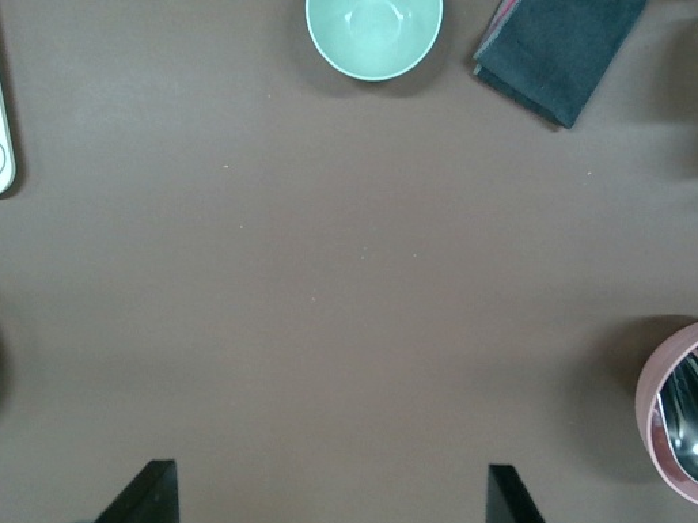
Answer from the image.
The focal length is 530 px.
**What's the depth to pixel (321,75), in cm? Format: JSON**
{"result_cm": 52.6}

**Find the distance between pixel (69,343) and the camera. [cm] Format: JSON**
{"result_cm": 58.5}

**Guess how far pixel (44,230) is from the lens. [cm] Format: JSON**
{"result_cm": 56.8}

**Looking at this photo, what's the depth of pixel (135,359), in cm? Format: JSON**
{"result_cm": 58.3}

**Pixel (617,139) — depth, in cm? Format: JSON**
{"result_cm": 51.7}

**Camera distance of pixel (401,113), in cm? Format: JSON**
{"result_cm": 52.7}

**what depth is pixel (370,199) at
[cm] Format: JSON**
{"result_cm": 54.1}

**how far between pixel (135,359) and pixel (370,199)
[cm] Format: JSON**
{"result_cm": 31.2}

